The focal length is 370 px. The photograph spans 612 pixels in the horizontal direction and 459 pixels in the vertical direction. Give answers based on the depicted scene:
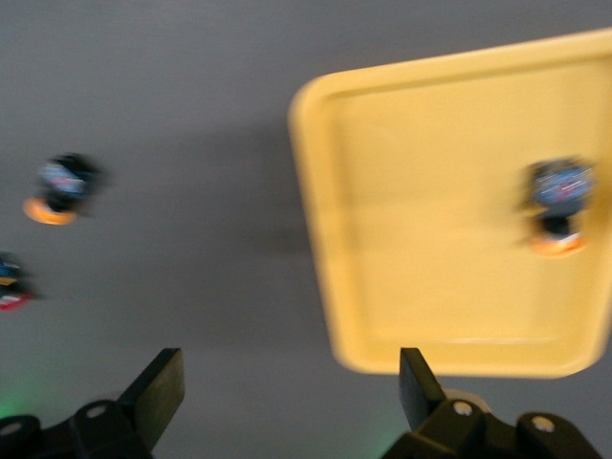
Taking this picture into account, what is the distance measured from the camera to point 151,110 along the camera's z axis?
14.12 inches

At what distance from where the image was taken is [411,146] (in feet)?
1.079

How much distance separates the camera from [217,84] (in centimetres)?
33.5

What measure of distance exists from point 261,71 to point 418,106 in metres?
0.139

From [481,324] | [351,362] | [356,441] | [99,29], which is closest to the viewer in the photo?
[99,29]

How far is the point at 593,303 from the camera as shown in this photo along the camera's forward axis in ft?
1.154

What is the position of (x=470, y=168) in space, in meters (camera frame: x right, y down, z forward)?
(0.145, -0.055, 0.329)

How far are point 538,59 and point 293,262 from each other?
28.7 cm

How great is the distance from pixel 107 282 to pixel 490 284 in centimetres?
46.8

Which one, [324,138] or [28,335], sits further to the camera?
[28,335]

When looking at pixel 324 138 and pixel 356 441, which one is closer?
pixel 324 138

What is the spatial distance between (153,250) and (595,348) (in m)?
0.494

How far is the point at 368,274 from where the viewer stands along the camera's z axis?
1.326 feet

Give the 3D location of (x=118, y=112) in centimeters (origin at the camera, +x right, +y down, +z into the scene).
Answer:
(-19.0, -11.8, 36.6)

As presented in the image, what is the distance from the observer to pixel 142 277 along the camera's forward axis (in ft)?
1.552

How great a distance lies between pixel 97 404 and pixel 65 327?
1.807 feet

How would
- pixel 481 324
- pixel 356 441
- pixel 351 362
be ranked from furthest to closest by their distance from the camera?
pixel 356 441 → pixel 351 362 → pixel 481 324

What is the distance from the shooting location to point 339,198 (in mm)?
359

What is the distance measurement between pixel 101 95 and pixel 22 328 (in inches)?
17.11

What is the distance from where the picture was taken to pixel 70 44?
1.120 feet

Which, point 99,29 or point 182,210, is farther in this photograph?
point 182,210

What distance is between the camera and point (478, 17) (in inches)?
10.79

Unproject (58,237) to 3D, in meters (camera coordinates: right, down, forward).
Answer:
(-0.318, 0.009, 0.466)
